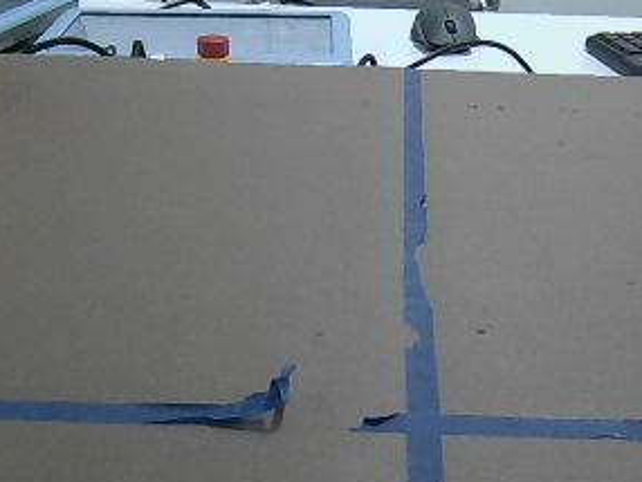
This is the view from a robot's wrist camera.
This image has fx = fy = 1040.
(1) Please identify which of pixel (225,462) and pixel (324,346) is nearest the camera. Answer in JSON.
Solution: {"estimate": "pixel (225,462)"}
(2) If I'm looking through this camera, how far away is pixel (272,294), in mm? No need to be exact. Answer in JSON.
Solution: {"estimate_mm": 378}
(3) what is distance of pixel (481,310) to the camera
In mm, please. No need to be exact. Answer in JSON.
Solution: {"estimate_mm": 369}
(4) distance camera pixel (79,344)
In mm, please. No need to be exact. Answer in JSON.
Solution: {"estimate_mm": 343}
(5) What's the depth of pixel (443,415) in this frame, in mm? No need to be exact. Answer in JSON.
Solution: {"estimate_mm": 306}
(6) Looking at this photo, what's the depth of pixel (86,409), in mm? No need to be exact. Answer in JSON.
Solution: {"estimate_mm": 308}
